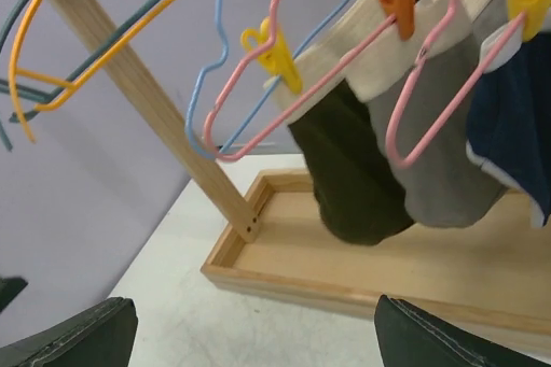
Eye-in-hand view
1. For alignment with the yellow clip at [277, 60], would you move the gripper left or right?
right
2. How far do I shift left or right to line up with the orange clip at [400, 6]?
9.9cm to the right
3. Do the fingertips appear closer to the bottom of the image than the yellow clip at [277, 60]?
yes
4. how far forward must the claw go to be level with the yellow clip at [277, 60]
22.2cm
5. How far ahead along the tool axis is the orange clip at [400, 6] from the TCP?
21.9cm
